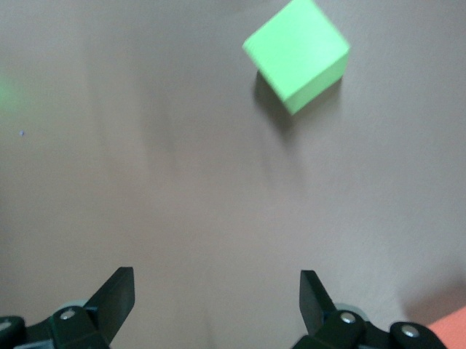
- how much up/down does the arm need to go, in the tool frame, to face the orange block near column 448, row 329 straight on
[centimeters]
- 7.6 cm down
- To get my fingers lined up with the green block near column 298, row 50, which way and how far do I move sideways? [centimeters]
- 6.0 cm to the right
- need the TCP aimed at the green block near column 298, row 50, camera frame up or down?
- up
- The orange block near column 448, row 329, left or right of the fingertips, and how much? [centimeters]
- 19.5 cm to the right
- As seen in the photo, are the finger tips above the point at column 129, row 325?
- yes
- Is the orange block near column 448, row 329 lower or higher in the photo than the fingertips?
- lower
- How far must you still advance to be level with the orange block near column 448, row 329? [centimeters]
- approximately 7.3 cm
